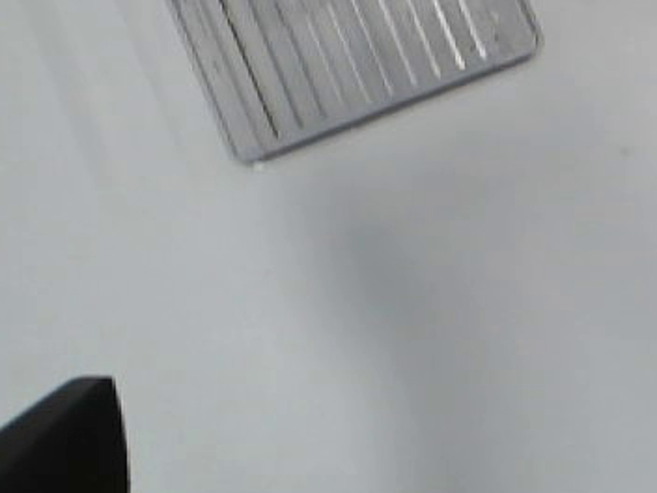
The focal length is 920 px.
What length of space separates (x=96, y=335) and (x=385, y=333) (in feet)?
0.409

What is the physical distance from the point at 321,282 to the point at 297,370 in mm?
39

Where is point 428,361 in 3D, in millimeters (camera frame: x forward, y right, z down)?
(405, 44, 50)

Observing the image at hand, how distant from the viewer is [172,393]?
0.412 metres

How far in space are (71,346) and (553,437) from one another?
0.696 feet

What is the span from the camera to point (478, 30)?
1.327 ft

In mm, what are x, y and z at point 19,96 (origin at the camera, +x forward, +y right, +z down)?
(418, -134, -66)

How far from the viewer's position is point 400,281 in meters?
0.406

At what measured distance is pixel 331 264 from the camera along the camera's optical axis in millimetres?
408

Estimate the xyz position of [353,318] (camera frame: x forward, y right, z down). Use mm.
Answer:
(407, 11, 31)

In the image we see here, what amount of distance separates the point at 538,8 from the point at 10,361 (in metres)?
0.278

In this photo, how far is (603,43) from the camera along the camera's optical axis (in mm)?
402

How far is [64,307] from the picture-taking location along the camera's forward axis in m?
0.416

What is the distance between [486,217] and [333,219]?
0.223 ft

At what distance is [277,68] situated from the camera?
410 mm

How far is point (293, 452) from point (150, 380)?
69 mm

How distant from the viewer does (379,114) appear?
15.97 inches

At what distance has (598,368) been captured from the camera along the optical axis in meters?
0.400
